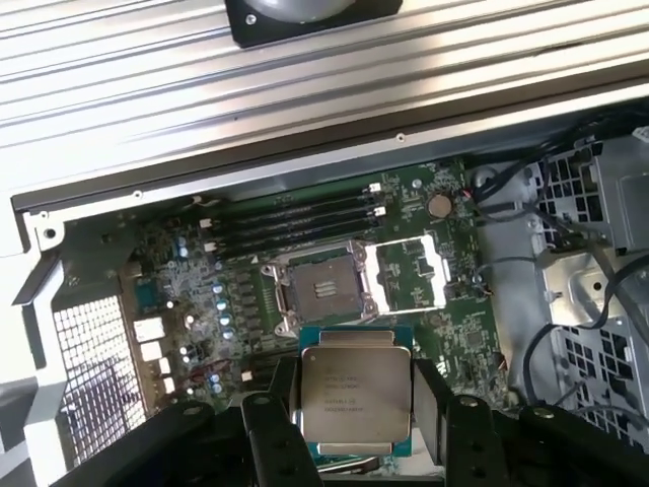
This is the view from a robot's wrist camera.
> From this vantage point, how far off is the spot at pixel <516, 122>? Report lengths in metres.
0.205 metres
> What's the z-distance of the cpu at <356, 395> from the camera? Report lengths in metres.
0.154 metres
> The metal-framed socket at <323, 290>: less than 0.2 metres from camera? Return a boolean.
false
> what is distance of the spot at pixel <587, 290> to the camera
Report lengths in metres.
0.274 metres
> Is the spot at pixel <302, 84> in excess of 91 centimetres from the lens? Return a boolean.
false
